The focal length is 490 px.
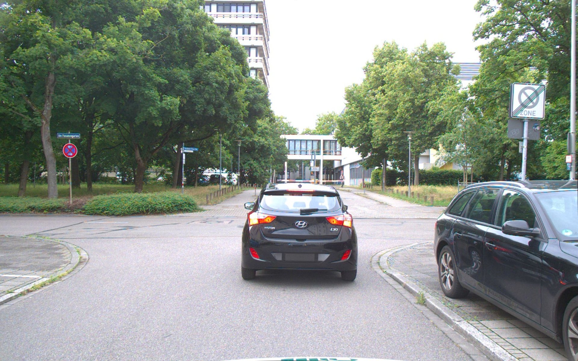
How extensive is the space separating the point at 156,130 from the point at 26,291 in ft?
78.2

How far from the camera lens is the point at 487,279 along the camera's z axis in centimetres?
521

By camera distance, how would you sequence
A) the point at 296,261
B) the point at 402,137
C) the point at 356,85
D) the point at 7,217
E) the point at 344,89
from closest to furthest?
the point at 296,261 < the point at 7,217 < the point at 402,137 < the point at 344,89 < the point at 356,85

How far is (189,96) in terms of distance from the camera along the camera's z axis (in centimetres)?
2556

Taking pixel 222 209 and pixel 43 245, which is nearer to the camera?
pixel 43 245

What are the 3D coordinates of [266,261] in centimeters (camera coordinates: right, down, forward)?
(-38, 113, 683)

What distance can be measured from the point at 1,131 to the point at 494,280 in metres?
27.0

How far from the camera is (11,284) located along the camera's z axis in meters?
7.22

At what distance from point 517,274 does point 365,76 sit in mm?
47067

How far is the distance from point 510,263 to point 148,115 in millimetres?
21799

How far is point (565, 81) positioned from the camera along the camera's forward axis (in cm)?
2300

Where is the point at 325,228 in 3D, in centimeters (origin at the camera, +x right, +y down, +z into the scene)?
(46, 69, 693)

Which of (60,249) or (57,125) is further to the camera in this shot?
(57,125)

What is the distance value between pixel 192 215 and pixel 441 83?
26.4m

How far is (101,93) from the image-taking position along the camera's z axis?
26856 mm

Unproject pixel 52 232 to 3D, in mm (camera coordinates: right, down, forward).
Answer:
(-7152, 1545, 14420)

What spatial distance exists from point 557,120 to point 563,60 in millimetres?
13393

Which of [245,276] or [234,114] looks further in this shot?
[234,114]

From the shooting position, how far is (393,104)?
41.2m

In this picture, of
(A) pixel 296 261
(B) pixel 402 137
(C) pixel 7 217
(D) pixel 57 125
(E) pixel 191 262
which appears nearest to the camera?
(A) pixel 296 261

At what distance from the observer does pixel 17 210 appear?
68.4 feet

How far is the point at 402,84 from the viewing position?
1634 inches

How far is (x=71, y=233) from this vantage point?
1406 cm
